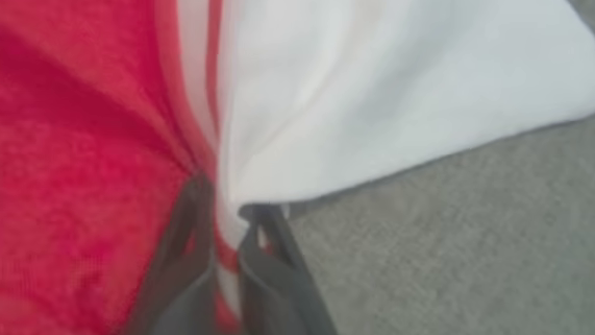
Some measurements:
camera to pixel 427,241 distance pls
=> approximately 125 mm
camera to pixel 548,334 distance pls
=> approximately 135 mm
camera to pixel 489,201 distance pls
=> approximately 135 mm
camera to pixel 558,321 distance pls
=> approximately 138 mm
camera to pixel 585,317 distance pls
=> approximately 142 mm
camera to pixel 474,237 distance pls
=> approximately 132 mm
